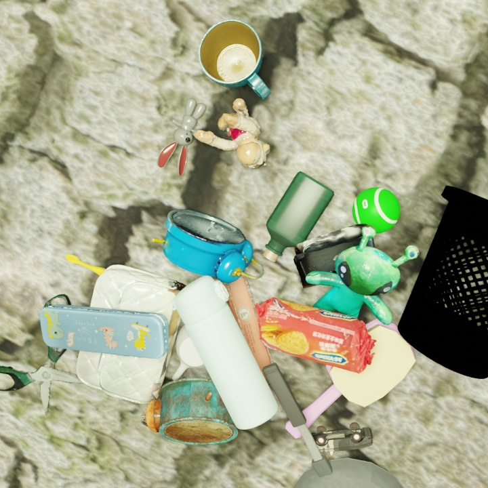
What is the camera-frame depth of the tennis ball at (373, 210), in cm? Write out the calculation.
Edge pixels: (352, 210), (400, 210)
Real size across the view ≈ 6.8 cm
Size in the image = 400 - 352 = 48 px
Focal length ≈ 620 px
Distance = focal length * real size / size in the image = 620 * 6.8 / 48 = 87.8 cm
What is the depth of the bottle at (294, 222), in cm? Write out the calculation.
Edge pixels: (318, 181), (268, 259)
Real size across the view ≈ 13.3 cm
Size in the image = sqrt((318 - 268)^2 + (259 - 181)^2) = 93 px
Distance = focal length * real size / size in the image = 620 * 13.3 / 93 = 88.7 cm
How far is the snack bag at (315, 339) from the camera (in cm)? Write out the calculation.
Edge pixels: (256, 310), (375, 342)
Real size across the view ≈ 17.3 cm
Size in the image = sqrt((375 - 256)^2 + (342 - 310)^2) = 123 px
Distance = focal length * real size / size in the image = 620 * 17.3 / 123 = 87.2 cm
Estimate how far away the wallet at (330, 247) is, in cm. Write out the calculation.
Edge pixels: (293, 259), (361, 236)
Real size across the view ≈ 10.2 cm
Size in the image = sqrt((361 - 293)^2 + (259 - 236)^2) = 72 px
Distance = focal length * real size / size in the image = 620 * 10.2 / 72 = 87.8 cm
